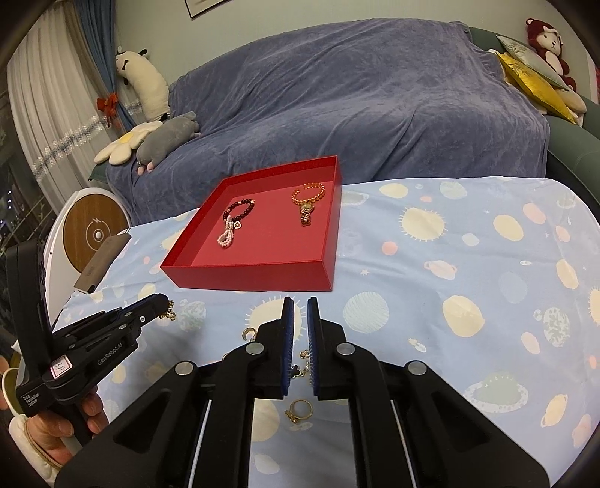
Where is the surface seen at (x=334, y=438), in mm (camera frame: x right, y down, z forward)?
(28, 158, 137)

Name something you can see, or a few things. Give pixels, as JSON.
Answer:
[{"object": "thin gold chain", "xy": [306, 355]}]

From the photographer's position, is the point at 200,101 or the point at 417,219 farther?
the point at 200,101

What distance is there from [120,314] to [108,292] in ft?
1.051

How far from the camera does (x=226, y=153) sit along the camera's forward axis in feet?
2.762

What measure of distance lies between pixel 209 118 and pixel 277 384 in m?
1.516

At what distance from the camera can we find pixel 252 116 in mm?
1038

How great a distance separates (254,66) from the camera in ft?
3.273

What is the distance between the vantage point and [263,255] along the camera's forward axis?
319 millimetres

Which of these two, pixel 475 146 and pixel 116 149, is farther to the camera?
pixel 116 149

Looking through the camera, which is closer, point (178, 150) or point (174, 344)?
point (174, 344)

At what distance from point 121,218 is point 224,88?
0.990 metres

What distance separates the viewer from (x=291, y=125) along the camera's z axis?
2.525ft

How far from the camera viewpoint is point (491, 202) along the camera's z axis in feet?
0.862

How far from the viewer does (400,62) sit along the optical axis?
0.803m

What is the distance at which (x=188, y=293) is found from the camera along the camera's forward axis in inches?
11.94

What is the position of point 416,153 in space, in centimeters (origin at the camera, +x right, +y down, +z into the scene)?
(39.2, -30.5, 66.6)

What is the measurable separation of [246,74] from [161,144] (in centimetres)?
61.1
